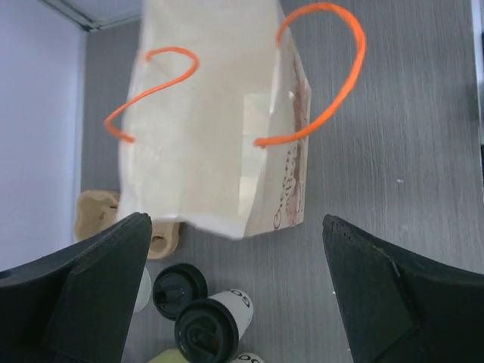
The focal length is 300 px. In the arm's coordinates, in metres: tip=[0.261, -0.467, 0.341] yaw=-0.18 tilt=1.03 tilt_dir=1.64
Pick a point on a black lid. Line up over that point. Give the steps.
Black lid: pixel (180, 283)
Spot straight below the gripper: (320, 216)
Offset right in the picture ~ -0.218 m
Offset up in the picture ~ -0.109 m
Picture right, in the arm's axes = (cos(yaw), sin(yaw)) = (cos(-0.18), sin(-0.18)) = (0.984, -0.179)
Picture up, in the arm's axes = (-sin(yaw), cos(yaw)) = (0.179, 0.984)
Move = offset right * picture right + offset up * picture up = -0.218 * (0.984, -0.179) + (-0.109) * (0.179, 0.984) = (-0.234, -0.068) m
Target = tip + move = (0.261, -0.467) + (-0.234, -0.068) = (0.027, -0.535) m
Length of the move = sqrt((-0.234)**2 + (-0.068)**2) = 0.244 m
Lined up before the move (within 0.02 m)? 0.244 >= 0.02, so no
